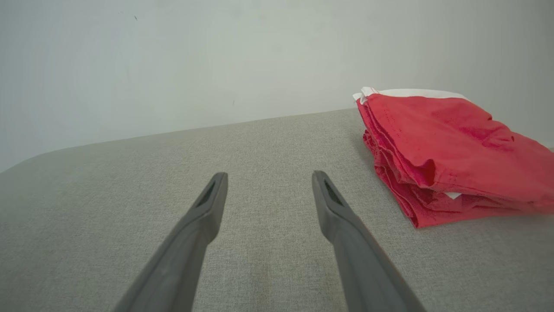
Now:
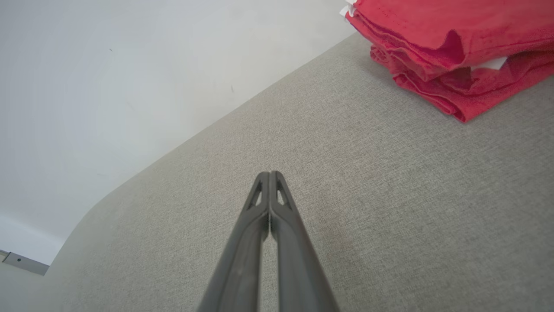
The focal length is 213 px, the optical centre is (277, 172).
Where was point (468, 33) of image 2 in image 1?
[441, 167]
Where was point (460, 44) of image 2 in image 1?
[433, 172]
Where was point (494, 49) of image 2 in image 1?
[455, 186]
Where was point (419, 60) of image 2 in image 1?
[399, 167]
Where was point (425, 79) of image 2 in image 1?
[399, 181]
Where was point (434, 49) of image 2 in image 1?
[414, 165]
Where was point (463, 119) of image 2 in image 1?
[416, 225]
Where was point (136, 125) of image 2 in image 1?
[125, 94]
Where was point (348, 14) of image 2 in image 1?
[359, 100]
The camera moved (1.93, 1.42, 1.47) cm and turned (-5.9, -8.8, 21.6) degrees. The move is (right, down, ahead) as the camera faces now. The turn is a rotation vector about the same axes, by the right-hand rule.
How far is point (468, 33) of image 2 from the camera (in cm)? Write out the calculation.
Match in image 1: (441, 167)
Lens distortion: too large to triangulate
Depth by eye: about 11.8 cm
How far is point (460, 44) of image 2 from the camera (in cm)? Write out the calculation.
Match in image 1: (433, 172)
Lens distortion: too large to triangulate
Depth by eye: about 12.3 cm
